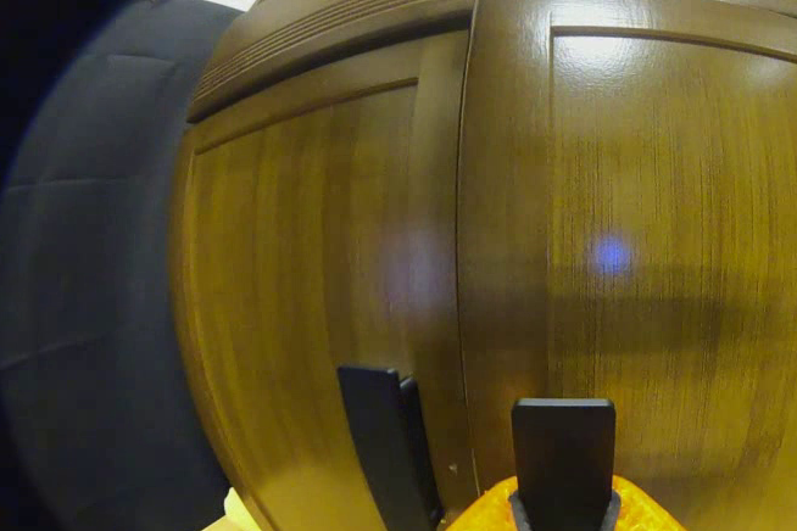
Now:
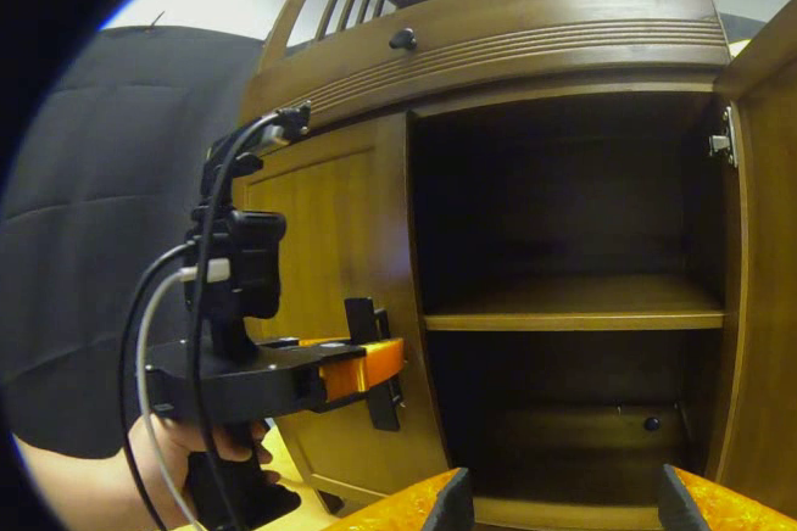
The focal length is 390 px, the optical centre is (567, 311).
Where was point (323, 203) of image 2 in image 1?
[304, 172]
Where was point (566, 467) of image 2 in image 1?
out of view
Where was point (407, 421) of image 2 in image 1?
out of view
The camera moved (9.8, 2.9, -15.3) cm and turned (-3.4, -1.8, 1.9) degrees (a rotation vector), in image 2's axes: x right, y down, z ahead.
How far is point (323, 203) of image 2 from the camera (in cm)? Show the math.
In image 1: (304, 172)
Lens distortion: too large to triangulate
Estimated depth ≈ 31.5 cm
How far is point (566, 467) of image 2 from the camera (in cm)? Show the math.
In image 1: out of view, so can't triangulate
Estimated depth ≈ 49.8 cm
